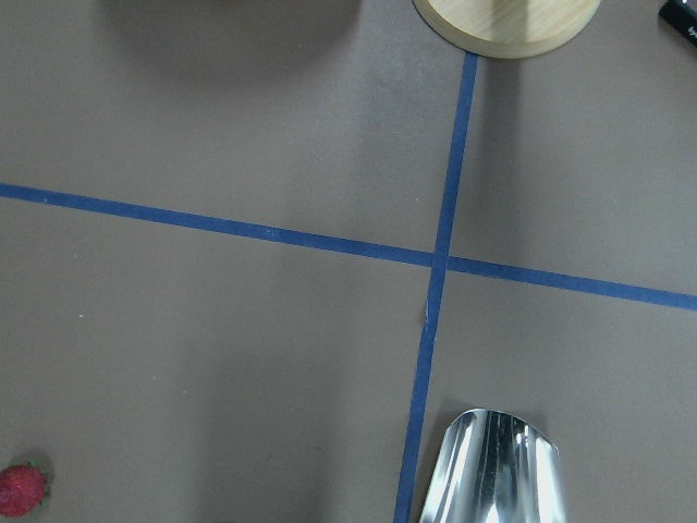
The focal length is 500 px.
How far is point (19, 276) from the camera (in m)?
0.356
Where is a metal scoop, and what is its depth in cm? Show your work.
Location: (496, 469)
Opposite edges: (435, 465), (560, 465)
Size in pixels = 560 - 435 = 125 px
True size ≈ 8.0 cm
Depth = focal length * true size / size in pixels = 500 * 8.0 / 125 = 32.0 cm
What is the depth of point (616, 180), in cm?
35.5
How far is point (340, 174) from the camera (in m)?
0.361
